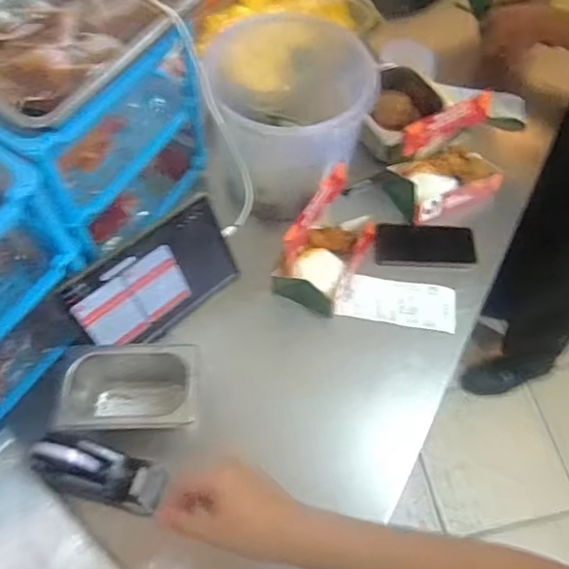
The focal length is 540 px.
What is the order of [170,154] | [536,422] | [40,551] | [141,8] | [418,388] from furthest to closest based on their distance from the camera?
[536,422] → [170,154] → [418,388] → [141,8] → [40,551]

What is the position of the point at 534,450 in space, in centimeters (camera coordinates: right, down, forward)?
(73.6, 48.7, 160.2)

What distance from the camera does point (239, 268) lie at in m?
0.862

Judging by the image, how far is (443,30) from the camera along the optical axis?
110.9cm

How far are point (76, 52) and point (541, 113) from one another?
0.933 metres

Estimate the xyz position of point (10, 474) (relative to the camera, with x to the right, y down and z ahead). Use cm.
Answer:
(-35.4, 24.5, 70.3)

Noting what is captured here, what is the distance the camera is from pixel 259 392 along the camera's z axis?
86.2cm

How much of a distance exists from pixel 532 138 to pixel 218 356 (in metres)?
0.830

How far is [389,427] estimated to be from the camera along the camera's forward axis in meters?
0.821

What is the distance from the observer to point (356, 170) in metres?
1.028

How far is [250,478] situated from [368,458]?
13.94 inches

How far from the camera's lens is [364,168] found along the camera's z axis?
1024mm

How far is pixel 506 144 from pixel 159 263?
85.4cm

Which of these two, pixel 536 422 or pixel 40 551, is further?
pixel 536 422

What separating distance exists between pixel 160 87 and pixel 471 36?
658 mm

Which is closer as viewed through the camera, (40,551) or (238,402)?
(40,551)

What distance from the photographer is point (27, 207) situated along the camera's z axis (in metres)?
0.579

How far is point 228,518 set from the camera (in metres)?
0.498

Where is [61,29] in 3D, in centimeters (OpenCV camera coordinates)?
(-27.5, -31.5, 67.2)

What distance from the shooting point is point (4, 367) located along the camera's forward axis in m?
0.788

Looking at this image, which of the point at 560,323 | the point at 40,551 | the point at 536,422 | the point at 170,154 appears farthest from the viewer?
the point at 536,422

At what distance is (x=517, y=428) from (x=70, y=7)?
155.2 cm

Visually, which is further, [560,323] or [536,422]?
[536,422]
